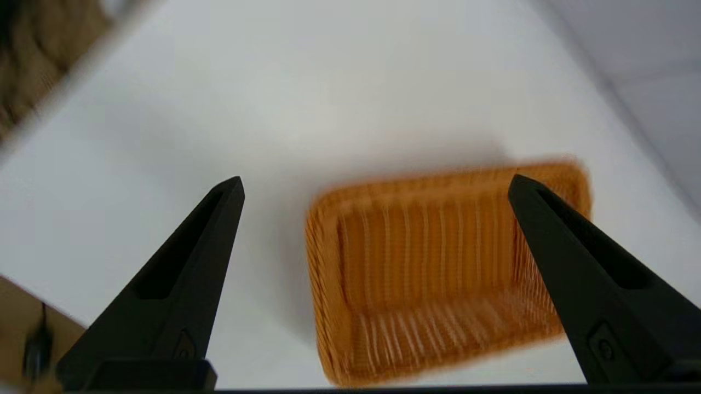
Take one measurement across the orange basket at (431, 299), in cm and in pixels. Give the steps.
Actual size ≈ 20.3 cm
Edge pixels: (441, 175), (465, 360)
Size in pixels = √((465 − 441)² + (360 − 175)²) = 187 px
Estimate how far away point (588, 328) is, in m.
0.084
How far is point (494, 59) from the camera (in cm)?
42.4
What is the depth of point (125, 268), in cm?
35.3
